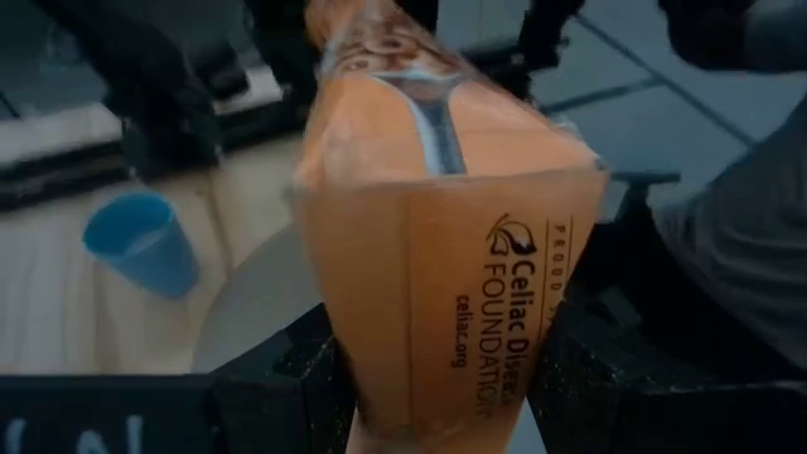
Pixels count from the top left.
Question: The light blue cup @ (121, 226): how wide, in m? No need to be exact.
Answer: 0.07 m wide.

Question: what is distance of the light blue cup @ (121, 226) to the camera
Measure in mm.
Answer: Maybe 402 mm.

